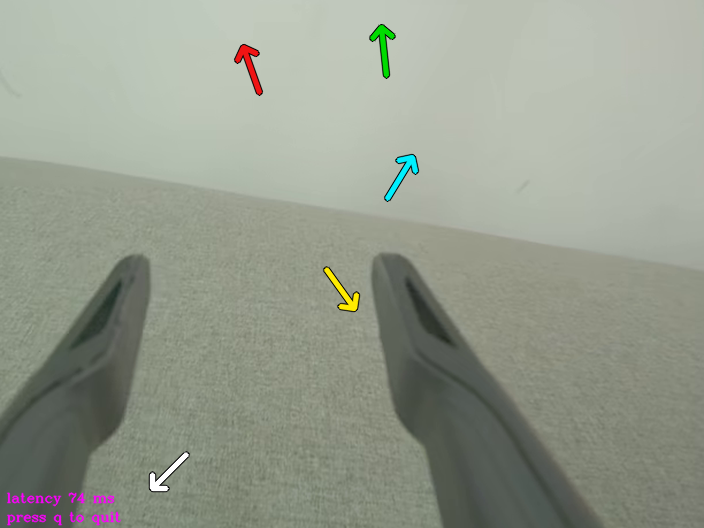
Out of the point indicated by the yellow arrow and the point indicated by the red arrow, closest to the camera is the point indicated by the yellow arrow.
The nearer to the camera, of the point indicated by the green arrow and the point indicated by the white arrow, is the point indicated by the white arrow.
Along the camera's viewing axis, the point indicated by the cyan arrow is 23.7 inches out.
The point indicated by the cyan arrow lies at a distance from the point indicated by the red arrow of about 8.1 inches.
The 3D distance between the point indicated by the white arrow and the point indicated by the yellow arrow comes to 5.9 inches.
